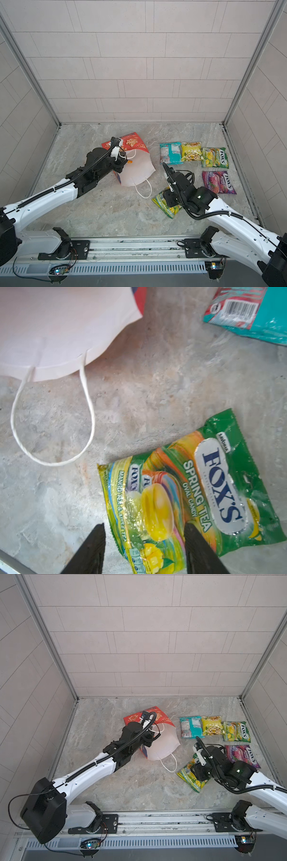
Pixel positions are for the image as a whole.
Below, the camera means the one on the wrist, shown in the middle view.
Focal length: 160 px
Projected onto the approach axis, the distance from the fingertips to the green packet at (x=191, y=493) comes to 6.2 cm.
With the gripper as reference, the green packet at (x=191, y=493) sits to the right.
